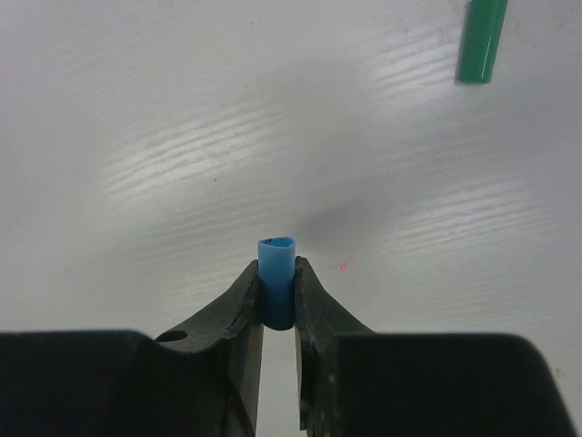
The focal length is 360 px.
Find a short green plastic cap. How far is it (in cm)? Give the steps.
Pixel: (481, 41)
Endpoints: (461, 37), (497, 44)
Apparent size = √((497 - 461)² + (44 - 37)²) = 37 px
Real size ≈ 1.4 cm
Distance from the camera = focal length · real size / apparent size = 360 · 1.4 / 37 = 13.6 cm
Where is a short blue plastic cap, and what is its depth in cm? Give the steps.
Pixel: (276, 287)
Endpoints: (276, 238), (276, 330)
Apparent size = 330 - 238 = 92 px
Real size ≈ 3.1 cm
Distance from the camera = focal length · real size / apparent size = 360 · 3.1 / 92 = 12.1 cm
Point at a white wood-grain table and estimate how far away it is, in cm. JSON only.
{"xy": [182, 137], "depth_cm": 16.6}
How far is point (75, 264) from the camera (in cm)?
19.4
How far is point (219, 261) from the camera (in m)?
0.183
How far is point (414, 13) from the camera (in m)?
0.141
